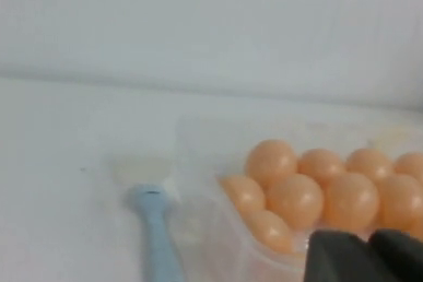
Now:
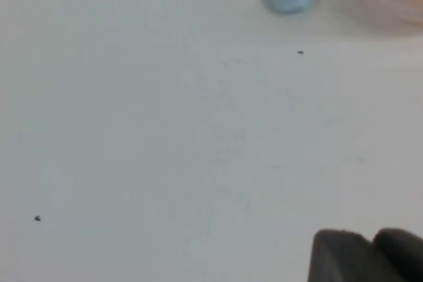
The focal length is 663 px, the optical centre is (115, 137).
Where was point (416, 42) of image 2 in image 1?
out of view
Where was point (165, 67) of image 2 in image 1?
out of view
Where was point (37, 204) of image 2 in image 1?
out of view
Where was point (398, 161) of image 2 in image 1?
out of view
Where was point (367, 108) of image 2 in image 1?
out of view
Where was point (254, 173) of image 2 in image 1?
out of view
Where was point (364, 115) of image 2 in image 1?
out of view
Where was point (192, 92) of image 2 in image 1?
out of view
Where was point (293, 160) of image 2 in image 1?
out of view
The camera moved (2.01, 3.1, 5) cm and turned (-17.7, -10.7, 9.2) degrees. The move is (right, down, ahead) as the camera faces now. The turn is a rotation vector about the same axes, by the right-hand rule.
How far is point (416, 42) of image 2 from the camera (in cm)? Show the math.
In image 1: out of view, so can't triangulate
Estimated depth ≈ 35.8 cm
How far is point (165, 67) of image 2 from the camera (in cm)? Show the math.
In image 1: out of view, so can't triangulate
Estimated depth ≈ 37.0 cm
